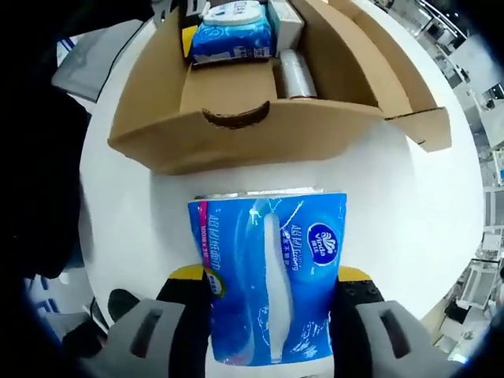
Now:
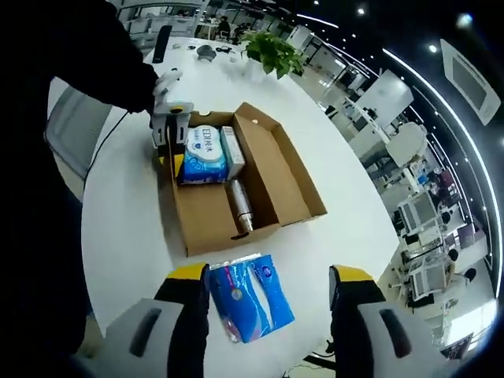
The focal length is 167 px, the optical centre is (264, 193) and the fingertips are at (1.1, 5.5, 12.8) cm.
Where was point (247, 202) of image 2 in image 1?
[308, 80]
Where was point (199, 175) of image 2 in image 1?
[218, 44]
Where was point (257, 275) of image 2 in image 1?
[285, 248]
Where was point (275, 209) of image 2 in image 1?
[369, 80]
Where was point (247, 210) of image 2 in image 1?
[306, 92]
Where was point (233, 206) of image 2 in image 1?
[281, 87]
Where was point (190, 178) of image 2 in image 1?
[205, 51]
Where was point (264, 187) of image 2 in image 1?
[343, 46]
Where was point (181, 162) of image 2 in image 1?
[192, 36]
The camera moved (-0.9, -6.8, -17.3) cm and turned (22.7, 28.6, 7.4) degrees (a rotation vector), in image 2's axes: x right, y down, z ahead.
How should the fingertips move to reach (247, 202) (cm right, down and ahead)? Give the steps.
Same point in image 1: (308, 80)
Lens distortion: too large to triangulate
Estimated depth ≈ 33.3 cm
Right of the camera ≈ -3.5 cm
Down from the camera ≈ 2.0 cm
Offset = (right, down, depth) - fingertips = (-3.5, 2.0, 33.3) - (1.1, 5.5, 12.8) = (-4.6, -3.5, 20.5) cm
If I closed now, would that point be between the fingertips? no
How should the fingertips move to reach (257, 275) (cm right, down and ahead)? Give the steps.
Same point in image 1: (285, 248)
Lens distortion: too large to triangulate
Estimated depth ≈ 23.6 cm
Right of the camera ≈ -1.2 cm
Down from the camera ≈ 12.8 cm
Offset = (right, down, depth) - fingertips = (-1.2, 12.8, 23.6) - (1.1, 5.5, 12.8) = (-2.3, 7.3, 10.8) cm
If I closed now, would that point be between the fingertips? no
